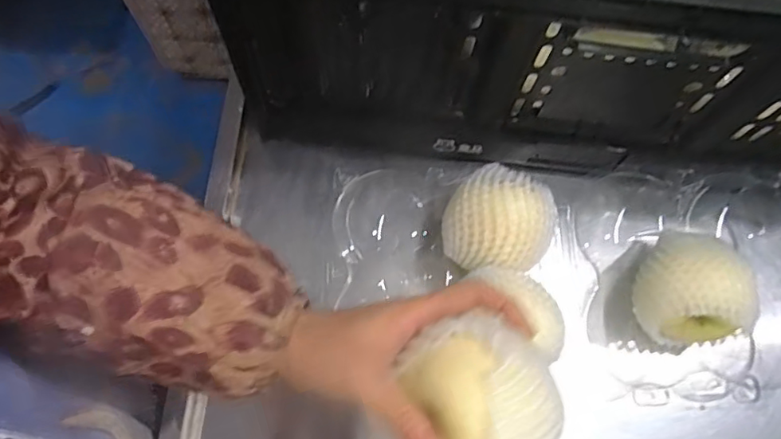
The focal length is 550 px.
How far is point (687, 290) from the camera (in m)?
0.417
